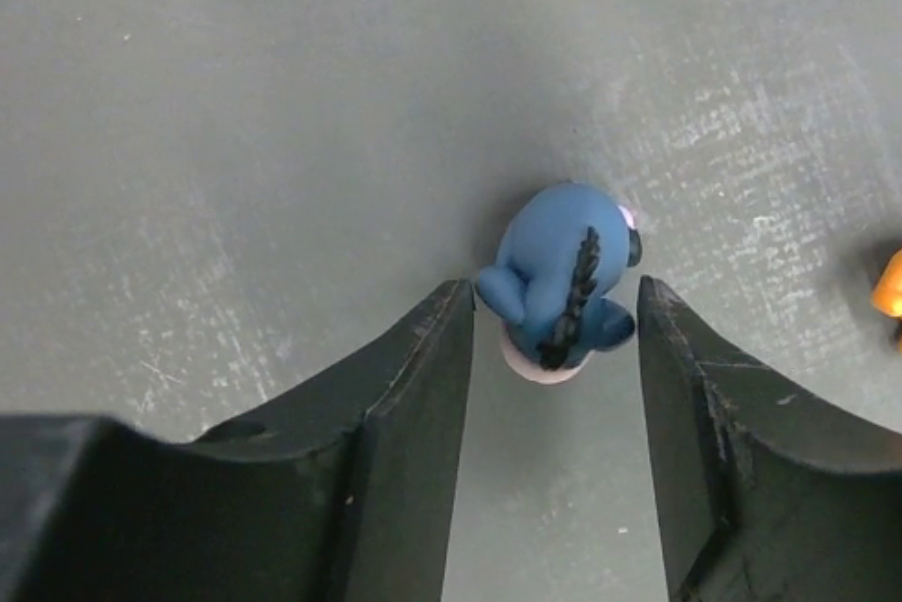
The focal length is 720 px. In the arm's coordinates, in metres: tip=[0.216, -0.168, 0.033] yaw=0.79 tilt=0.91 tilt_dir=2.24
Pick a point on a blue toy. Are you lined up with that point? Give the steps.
Blue toy: pixel (568, 249)
Where the gripper would land if it went straight down: (551, 298)
Error right in the image ~ 0.002 m
Error up in the image ~ 0.011 m
Image right, in the arm's axes = (cos(yaw), sin(yaw)) = (cos(0.79), sin(0.79)) = (0.704, 0.710)
Image up, in the arm's axes = (-sin(yaw), cos(yaw)) = (-0.710, 0.704)
Move = error right * image right + error up * image up = 0.002 * (0.704, 0.710) + 0.011 * (-0.710, 0.704) = (-0.006, 0.009) m
New position = tip + move = (0.216, -0.168) + (-0.006, 0.009) = (0.210, -0.159) m
Distance to move = sqrt((-0.006)**2 + 0.009**2) = 0.011 m
Lined up (within 0.02 m)? 0.011 < 0.02, so yes
